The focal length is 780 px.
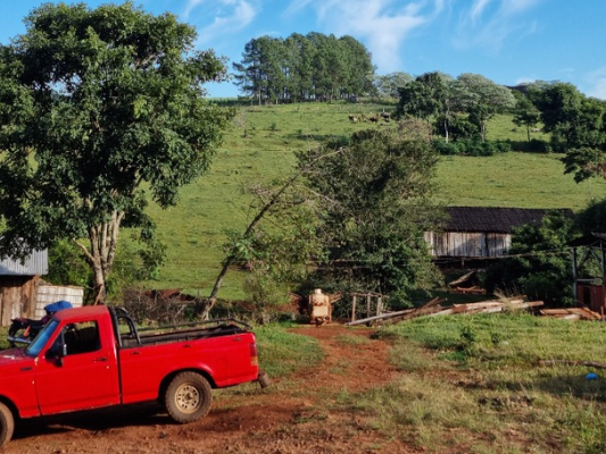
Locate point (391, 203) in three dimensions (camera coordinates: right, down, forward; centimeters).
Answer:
(360, -96, 3240)

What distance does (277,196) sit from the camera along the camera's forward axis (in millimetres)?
23436

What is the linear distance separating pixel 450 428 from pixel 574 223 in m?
27.9

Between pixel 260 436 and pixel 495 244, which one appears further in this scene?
pixel 495 244

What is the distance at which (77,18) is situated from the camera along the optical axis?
20.5 meters

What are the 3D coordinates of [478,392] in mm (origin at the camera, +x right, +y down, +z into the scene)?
(2698, 2573, 12332)

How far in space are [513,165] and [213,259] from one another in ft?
114

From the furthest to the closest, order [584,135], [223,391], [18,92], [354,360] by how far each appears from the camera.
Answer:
[584,135] > [18,92] > [354,360] > [223,391]

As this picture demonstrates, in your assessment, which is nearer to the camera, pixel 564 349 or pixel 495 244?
pixel 564 349

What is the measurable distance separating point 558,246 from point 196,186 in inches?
1236

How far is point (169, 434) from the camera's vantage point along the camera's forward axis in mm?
10024

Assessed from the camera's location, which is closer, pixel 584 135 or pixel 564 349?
pixel 564 349

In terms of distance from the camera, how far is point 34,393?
9.80 meters

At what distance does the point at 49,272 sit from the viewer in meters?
26.7

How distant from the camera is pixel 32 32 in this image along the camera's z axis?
2021 cm

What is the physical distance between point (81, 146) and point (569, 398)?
13.8 meters

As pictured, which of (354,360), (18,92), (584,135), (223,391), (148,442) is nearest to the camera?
(148,442)

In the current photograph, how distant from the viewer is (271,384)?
1336 cm

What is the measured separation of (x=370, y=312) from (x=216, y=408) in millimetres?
16097

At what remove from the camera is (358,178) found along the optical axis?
1318 inches

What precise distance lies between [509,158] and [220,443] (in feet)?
209

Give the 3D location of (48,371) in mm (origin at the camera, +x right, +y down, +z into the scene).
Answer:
(-3322, 1890, 9879)

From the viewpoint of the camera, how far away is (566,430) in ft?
31.6
